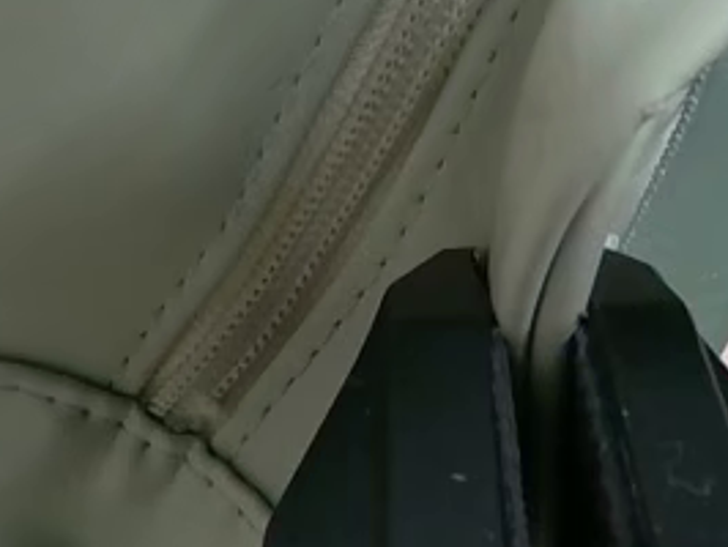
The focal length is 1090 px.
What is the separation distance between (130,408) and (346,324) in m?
0.027

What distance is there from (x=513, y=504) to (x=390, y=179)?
0.151ft

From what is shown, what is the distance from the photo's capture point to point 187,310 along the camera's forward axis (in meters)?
0.111

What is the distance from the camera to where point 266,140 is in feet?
0.338

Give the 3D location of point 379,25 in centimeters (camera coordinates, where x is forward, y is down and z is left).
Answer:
(9.7, -2.3, -0.2)

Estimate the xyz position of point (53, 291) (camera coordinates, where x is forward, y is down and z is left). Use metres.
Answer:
(0.109, 0.002, 0.031)

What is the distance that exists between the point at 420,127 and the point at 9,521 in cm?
6.4

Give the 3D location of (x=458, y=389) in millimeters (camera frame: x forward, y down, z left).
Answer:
(67, 7, -6)

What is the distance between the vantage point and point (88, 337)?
112mm

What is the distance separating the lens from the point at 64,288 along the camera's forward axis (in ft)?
0.357

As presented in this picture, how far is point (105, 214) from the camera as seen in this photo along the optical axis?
4.13 inches

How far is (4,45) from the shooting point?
9.6cm

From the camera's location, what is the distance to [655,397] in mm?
66

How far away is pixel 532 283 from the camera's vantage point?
0.076 meters

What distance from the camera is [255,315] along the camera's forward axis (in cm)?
10.9
